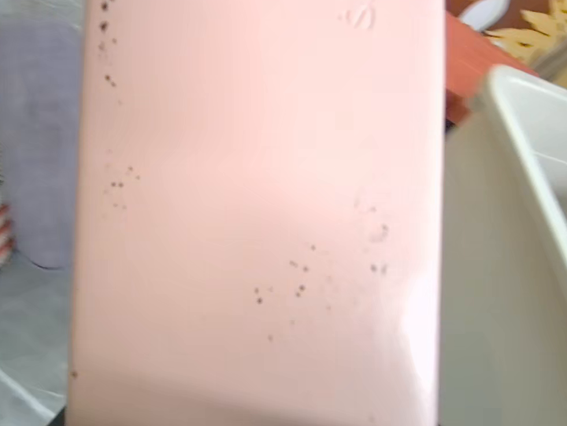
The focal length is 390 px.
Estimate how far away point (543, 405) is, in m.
0.203
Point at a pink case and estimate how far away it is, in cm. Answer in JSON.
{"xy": [256, 360], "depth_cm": 6.5}
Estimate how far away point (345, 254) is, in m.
0.066
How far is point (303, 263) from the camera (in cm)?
6.6
